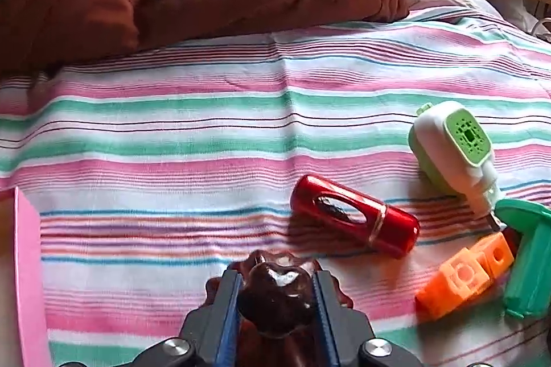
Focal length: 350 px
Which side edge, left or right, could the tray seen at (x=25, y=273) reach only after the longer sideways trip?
right

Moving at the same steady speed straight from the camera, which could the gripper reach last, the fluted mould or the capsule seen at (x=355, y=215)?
the capsule

